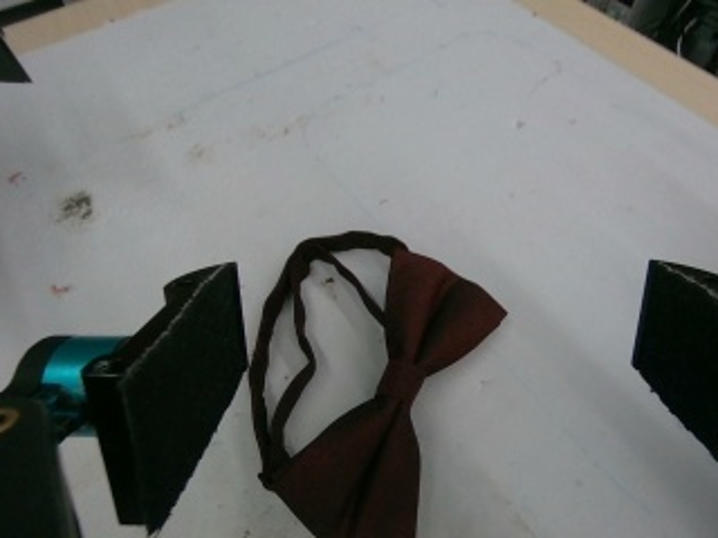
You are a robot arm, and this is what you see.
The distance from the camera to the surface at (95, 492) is twenty centimetres.
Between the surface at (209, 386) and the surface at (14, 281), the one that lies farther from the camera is the surface at (14, 281).
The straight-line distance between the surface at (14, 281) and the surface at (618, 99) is thirty-six centimetres.
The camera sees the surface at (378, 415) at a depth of eighteen centimetres.
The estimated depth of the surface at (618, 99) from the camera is thirty centimetres.
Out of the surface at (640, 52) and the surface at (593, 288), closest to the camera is the surface at (593, 288).
